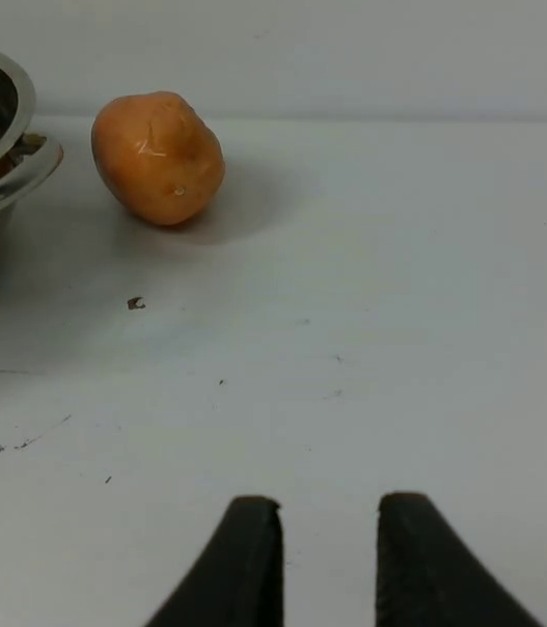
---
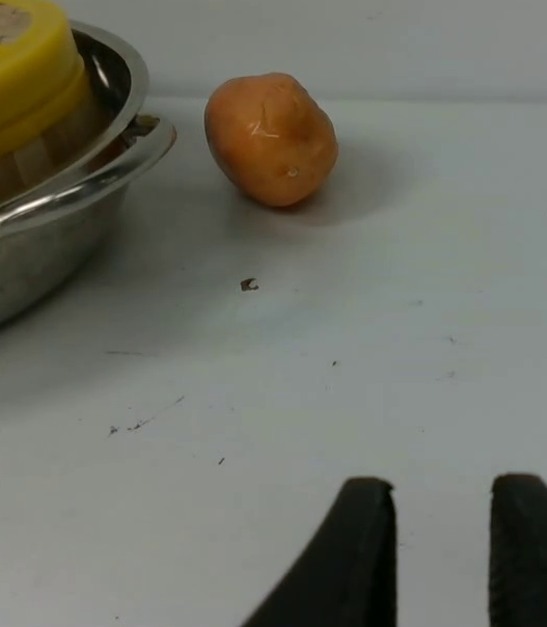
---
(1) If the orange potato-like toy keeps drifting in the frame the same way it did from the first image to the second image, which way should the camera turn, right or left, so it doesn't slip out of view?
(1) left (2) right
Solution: (2) right
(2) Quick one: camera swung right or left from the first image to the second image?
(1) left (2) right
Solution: (1) left
